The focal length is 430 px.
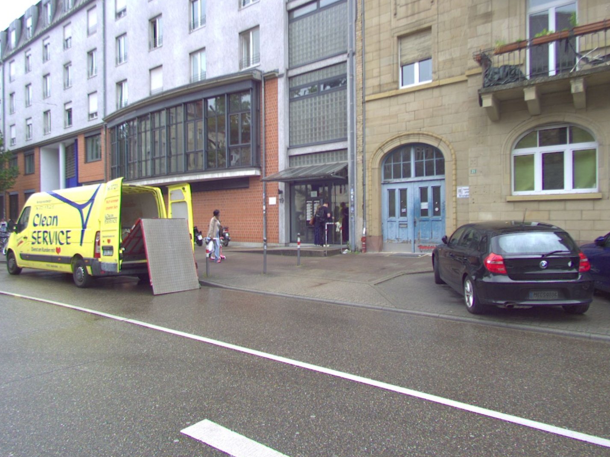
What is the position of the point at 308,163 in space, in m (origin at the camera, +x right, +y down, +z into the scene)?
(0.15, -2.55, 17.28)

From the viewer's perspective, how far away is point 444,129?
13.7 m

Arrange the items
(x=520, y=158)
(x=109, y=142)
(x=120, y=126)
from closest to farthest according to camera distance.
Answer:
(x=520, y=158), (x=120, y=126), (x=109, y=142)

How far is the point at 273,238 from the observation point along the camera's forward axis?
59.3ft

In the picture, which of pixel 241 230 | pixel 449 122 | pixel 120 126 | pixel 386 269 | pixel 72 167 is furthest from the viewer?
pixel 72 167

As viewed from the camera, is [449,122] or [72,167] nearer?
[449,122]

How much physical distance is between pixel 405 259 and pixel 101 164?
847 inches

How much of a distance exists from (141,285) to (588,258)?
9254 millimetres

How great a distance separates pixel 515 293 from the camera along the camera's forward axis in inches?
250

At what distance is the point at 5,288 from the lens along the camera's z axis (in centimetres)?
987

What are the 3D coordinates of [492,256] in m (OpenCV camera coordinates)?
(2.79, 0.41, 6.55)

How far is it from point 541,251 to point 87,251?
9.03 metres

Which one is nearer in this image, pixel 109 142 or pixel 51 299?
pixel 51 299

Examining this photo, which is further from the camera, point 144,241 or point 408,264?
point 408,264

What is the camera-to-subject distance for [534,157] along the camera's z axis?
1241cm

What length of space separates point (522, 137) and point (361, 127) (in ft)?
17.3

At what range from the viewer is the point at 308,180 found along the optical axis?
683 inches

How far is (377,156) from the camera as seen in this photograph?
49.5 ft

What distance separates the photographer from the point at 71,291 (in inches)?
387

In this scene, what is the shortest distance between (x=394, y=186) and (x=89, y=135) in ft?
72.6

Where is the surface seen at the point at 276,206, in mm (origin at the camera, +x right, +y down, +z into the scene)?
(-1215, -914, 17941)

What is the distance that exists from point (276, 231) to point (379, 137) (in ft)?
19.1

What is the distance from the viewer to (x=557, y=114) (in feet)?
37.9
